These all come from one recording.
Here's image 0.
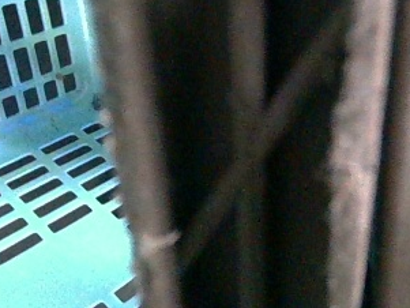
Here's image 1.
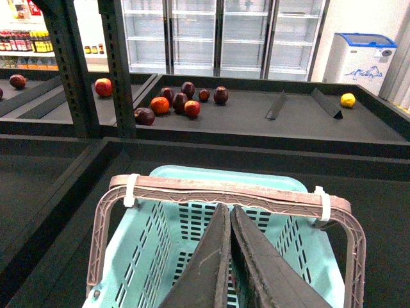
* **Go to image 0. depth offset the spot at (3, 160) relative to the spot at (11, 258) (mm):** 61
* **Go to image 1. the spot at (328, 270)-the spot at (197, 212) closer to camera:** spot at (328, 270)
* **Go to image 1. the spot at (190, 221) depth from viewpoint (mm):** 536
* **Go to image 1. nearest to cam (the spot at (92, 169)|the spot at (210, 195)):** spot at (210, 195)
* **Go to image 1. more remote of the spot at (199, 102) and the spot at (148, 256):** spot at (199, 102)
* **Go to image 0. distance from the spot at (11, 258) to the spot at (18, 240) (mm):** 12
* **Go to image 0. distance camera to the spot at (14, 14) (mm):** 316
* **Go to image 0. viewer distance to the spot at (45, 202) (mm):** 319
